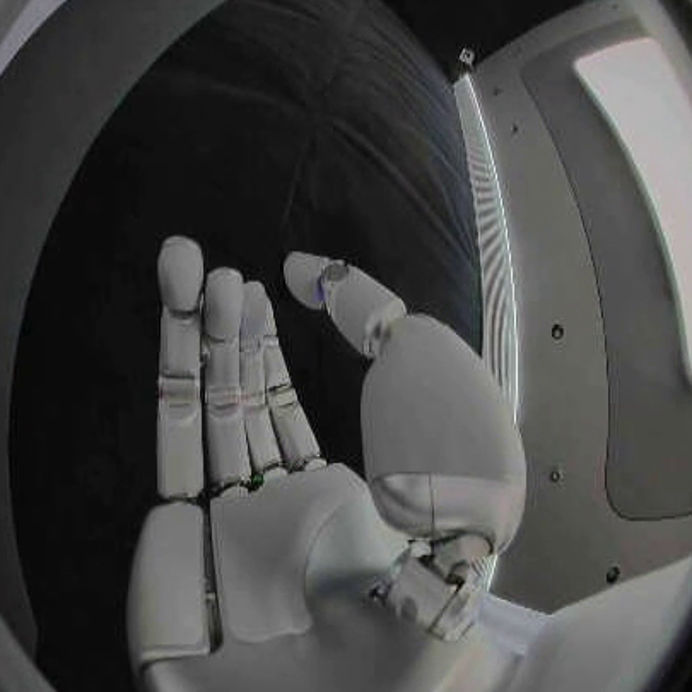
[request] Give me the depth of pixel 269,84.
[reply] 60.8 centimetres
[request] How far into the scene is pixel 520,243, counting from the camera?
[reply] 135.3 centimetres
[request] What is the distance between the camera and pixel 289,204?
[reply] 65.2 centimetres
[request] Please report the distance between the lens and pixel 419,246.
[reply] 109.3 centimetres
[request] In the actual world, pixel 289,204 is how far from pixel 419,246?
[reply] 70.8 centimetres
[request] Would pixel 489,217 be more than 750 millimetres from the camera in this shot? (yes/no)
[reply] yes
